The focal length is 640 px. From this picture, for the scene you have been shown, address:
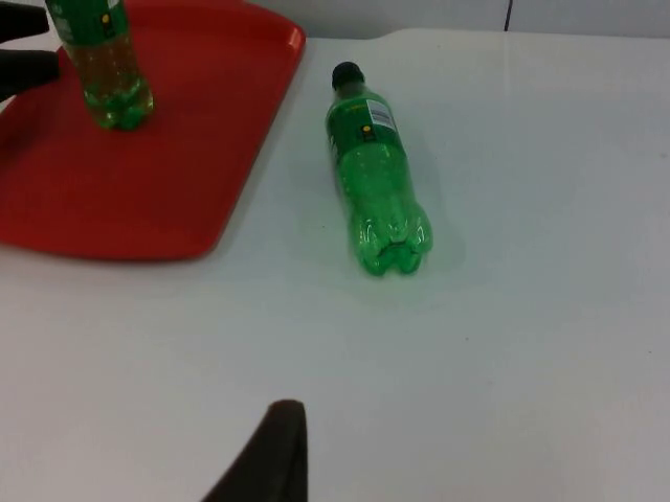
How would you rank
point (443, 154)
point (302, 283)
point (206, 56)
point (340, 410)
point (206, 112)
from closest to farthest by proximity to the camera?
point (340, 410), point (302, 283), point (443, 154), point (206, 112), point (206, 56)

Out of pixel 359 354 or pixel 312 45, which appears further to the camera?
pixel 312 45

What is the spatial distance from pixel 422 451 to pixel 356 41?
1.565 feet

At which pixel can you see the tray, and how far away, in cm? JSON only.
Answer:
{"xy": [137, 178], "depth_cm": 57.0}

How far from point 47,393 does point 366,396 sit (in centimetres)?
21.7

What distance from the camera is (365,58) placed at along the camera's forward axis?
2.247 ft

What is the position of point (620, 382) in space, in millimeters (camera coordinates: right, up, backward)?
(191, -76, -430)

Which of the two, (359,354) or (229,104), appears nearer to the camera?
(359,354)

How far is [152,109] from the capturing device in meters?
0.622

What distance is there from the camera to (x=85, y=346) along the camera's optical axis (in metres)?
0.462

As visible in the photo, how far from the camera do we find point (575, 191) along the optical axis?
1.790 ft

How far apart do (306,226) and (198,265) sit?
9.4 centimetres

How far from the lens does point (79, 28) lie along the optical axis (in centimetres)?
52.8

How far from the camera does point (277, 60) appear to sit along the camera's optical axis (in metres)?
0.681

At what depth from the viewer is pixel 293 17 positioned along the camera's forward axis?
72.6cm

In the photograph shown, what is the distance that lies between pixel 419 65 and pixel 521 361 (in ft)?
1.194

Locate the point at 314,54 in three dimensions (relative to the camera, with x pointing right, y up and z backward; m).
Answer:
(-0.021, 0.232, -0.692)

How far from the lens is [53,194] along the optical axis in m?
0.560
